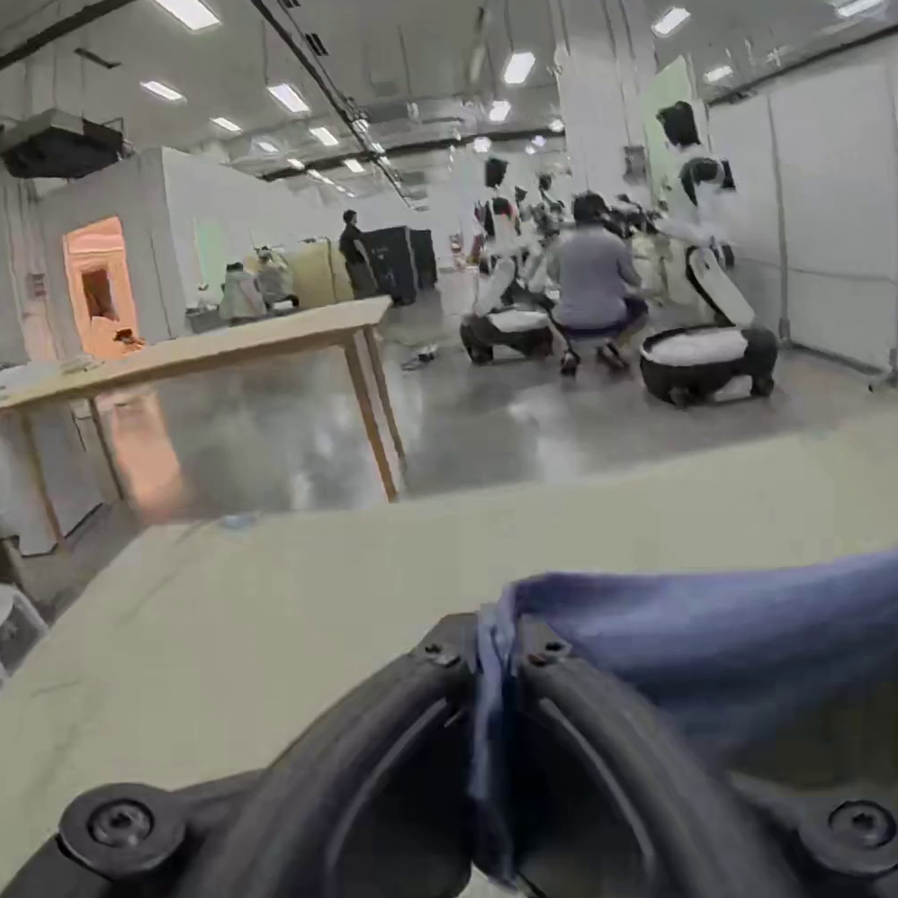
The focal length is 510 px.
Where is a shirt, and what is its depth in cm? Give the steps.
Position in the image: (592, 266)
Edges: (591, 226), (597, 327)
Span in pixels = √((597 − 591)² + (327 − 226)²) = 101 px
True span ≈ 60.9 cm
Depth = focal length × true span / span in pixels = 510 × 60.9 / 101 = 307.5 cm
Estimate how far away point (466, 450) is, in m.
2.432
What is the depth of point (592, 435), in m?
2.358
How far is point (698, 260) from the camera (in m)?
2.368
